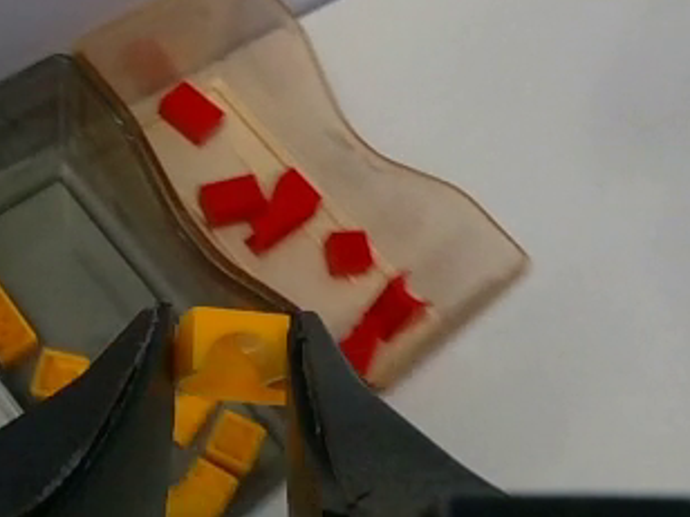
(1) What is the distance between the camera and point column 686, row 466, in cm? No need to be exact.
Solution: 36
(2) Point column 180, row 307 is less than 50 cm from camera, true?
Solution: Yes.
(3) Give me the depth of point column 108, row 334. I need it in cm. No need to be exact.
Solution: 32
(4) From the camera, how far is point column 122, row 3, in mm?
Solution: 311
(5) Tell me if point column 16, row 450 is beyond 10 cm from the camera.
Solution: No.
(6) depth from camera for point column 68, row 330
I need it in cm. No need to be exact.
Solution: 32
